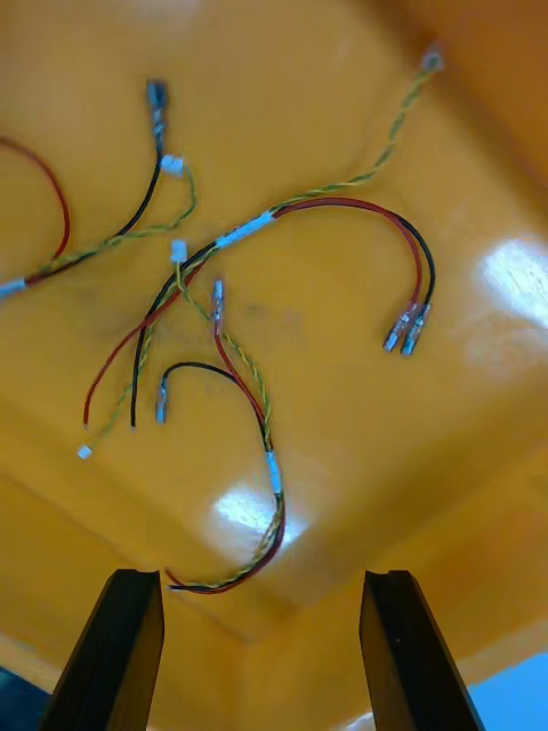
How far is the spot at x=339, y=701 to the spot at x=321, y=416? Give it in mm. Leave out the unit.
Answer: 126
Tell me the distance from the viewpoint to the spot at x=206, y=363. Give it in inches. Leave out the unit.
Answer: 7.8
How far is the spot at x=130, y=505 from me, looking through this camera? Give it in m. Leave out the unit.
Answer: 0.234
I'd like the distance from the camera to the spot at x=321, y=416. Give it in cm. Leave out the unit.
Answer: 20.5
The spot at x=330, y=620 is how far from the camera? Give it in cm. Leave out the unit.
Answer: 23.4
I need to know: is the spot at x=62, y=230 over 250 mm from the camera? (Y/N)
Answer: N
